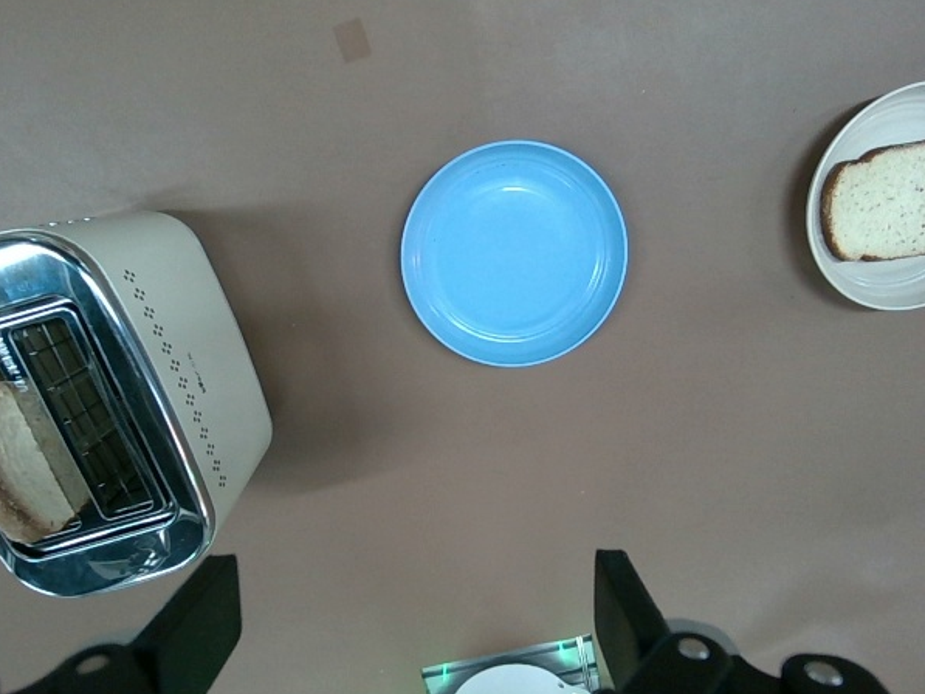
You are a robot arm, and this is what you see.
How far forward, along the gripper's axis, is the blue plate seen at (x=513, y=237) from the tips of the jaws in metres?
0.382 m.
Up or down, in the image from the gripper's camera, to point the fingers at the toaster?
Up.
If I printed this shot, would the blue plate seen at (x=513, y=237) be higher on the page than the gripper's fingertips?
Yes.
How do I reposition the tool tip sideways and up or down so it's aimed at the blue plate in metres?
0.058 m right, 0.117 m up.
